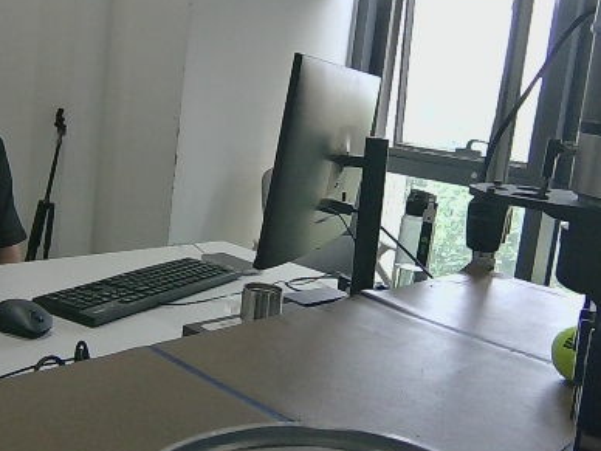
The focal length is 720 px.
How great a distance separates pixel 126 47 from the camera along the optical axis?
250.6 cm

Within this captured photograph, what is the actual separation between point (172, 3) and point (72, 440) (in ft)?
6.69

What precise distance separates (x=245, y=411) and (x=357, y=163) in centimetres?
68.5

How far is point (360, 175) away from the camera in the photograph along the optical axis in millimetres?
1395

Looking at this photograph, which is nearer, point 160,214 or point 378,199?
point 378,199

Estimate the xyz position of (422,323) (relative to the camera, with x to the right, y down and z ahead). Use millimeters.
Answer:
(166, 134, 1005)

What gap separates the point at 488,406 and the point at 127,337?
1.859ft

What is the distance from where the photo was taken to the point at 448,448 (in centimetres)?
64.6

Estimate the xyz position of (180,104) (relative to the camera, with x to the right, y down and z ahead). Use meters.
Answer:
(-0.403, -0.406, 2.392)

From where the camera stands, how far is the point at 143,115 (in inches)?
98.10

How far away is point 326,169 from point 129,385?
608mm

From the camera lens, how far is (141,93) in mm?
2488

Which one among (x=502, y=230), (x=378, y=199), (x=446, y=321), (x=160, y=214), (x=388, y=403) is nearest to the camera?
(x=502, y=230)

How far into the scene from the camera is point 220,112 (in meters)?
2.55

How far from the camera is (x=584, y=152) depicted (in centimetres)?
43.8

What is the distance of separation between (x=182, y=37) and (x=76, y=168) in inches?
25.46

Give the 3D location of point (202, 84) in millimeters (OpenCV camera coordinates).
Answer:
(-337, -484, 2446)

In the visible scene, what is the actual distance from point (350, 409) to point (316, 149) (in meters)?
0.53

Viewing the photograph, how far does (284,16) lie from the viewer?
271.7 cm

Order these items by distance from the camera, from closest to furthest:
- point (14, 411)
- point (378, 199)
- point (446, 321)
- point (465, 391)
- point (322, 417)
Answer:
point (14, 411) < point (322, 417) < point (465, 391) < point (446, 321) < point (378, 199)

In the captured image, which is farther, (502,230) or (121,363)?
(121,363)

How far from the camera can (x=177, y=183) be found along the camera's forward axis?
8.025ft

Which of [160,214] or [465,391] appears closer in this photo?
[465,391]
